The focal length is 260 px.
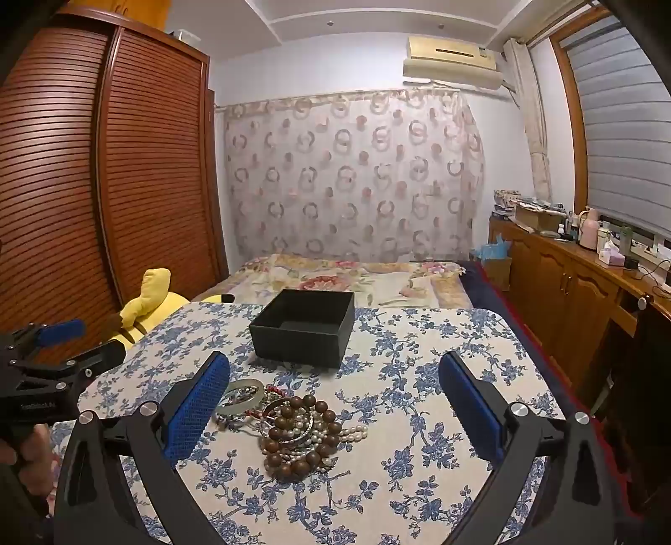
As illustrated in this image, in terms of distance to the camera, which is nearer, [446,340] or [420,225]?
[446,340]

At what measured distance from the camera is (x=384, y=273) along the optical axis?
1.425 meters

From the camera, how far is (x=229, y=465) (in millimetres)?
194

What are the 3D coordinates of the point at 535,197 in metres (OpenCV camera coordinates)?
(1.688, -0.719, 1.592)

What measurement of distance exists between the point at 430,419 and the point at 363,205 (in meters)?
2.060

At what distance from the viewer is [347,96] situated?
1784 millimetres

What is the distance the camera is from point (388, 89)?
1708mm

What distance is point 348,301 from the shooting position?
428 mm

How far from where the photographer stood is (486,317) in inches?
16.45

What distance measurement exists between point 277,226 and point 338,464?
2.264m

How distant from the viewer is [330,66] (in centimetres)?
169.0

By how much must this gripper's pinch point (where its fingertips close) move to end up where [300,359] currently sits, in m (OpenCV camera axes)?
(-0.047, 0.068, 0.214)

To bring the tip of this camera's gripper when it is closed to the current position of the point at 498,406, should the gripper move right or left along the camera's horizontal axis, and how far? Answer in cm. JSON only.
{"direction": "right", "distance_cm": 5.4}

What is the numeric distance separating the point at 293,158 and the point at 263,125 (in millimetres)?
451

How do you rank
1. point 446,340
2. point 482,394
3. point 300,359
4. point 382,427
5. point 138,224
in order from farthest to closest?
point 138,224 → point 446,340 → point 300,359 → point 382,427 → point 482,394

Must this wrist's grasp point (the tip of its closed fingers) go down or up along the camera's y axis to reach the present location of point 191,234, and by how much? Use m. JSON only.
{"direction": "up", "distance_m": 0.294}

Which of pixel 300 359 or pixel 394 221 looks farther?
pixel 394 221

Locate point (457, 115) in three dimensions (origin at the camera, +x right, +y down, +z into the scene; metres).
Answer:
(1.049, -1.431, 1.676)

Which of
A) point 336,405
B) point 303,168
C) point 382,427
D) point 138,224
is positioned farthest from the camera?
point 303,168

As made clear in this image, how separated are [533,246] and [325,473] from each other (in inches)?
70.32

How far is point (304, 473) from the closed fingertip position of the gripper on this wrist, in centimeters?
15.3

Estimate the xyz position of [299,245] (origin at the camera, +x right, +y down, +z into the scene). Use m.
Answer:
(-0.315, -0.338, 2.332)

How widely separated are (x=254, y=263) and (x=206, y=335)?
1.170 m

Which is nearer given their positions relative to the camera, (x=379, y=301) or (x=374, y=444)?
(x=374, y=444)

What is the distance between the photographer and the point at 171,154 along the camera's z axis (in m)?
0.948

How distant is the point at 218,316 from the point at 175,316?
11.4 centimetres

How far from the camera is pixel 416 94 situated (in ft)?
5.521
